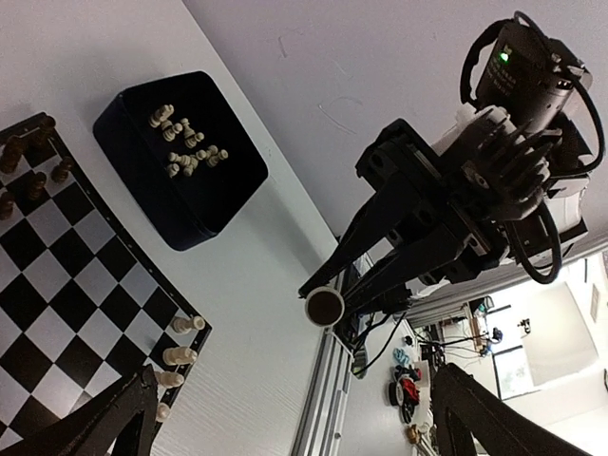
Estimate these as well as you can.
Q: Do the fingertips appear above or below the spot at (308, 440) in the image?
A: above
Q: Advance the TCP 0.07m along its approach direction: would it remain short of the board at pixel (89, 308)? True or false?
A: true
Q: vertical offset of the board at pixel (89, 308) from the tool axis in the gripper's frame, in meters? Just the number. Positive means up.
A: -0.071
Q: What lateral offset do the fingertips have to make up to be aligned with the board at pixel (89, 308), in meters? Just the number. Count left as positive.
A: +0.168
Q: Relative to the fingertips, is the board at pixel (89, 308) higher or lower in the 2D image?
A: higher
